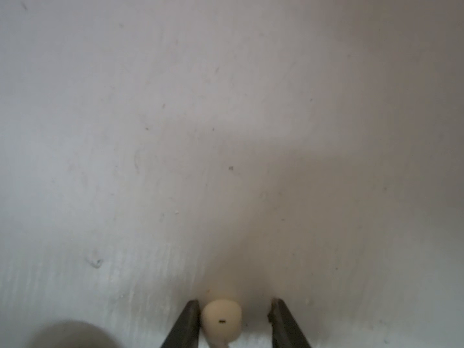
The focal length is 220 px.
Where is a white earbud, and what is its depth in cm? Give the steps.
Location: (222, 312)
Edge pixels: (204, 335), (239, 335)
Size in pixels = 239 − 204 = 35 px
Actual size ≈ 1.4 cm
Depth = focal length × actual size / size in pixels = 220 × 1.4 / 35 = 8.8 cm
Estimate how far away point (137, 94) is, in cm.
8.4
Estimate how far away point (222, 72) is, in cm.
8.4
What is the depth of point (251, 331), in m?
0.100
